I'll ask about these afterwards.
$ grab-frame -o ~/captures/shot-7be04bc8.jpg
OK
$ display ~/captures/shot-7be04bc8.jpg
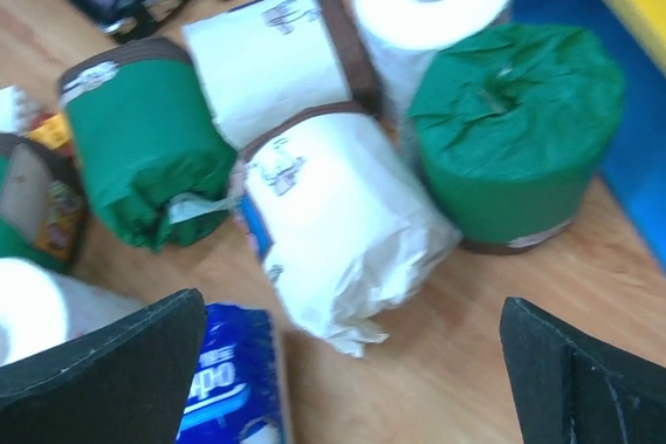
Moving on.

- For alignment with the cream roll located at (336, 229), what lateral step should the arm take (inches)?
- 0.5 in left
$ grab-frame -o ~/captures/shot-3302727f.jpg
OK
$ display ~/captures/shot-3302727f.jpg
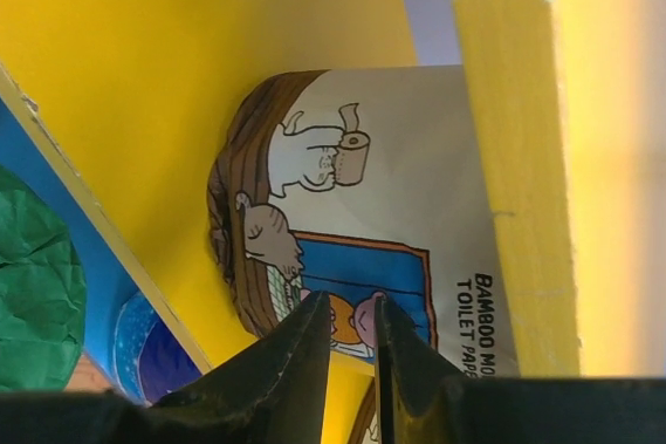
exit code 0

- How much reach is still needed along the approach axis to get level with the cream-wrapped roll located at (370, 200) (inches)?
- roughly 0.7 in
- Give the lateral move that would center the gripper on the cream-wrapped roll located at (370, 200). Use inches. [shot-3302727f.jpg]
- 0.2 in right
